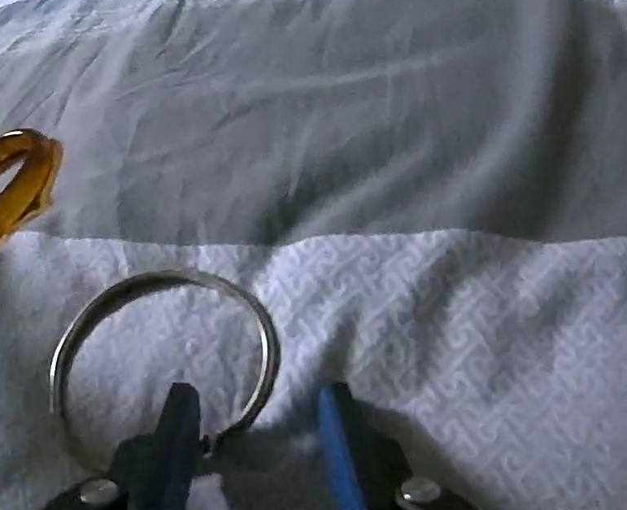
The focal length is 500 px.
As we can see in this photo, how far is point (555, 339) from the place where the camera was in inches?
4.62

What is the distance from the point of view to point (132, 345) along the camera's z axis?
0.14 m

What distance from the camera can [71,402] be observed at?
132 mm

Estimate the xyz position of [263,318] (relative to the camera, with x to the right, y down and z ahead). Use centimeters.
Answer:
(-1.4, 1.8, 13.7)

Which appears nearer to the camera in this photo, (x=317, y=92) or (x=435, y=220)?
(x=435, y=220)

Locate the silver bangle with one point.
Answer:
(164, 362)

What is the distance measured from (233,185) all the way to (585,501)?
0.468 ft

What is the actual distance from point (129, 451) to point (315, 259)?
7.7cm

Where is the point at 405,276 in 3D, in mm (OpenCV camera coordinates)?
(25, 6, 135)

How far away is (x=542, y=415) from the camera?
10.8cm

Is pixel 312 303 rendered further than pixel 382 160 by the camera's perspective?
No

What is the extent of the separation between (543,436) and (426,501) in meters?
0.05

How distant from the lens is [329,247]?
0.478 ft

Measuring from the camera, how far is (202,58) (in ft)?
0.72

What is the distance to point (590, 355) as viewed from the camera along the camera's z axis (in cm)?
11.3

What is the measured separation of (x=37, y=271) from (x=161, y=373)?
0.07m

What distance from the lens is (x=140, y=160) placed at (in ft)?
0.61

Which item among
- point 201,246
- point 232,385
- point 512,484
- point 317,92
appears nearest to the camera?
point 512,484
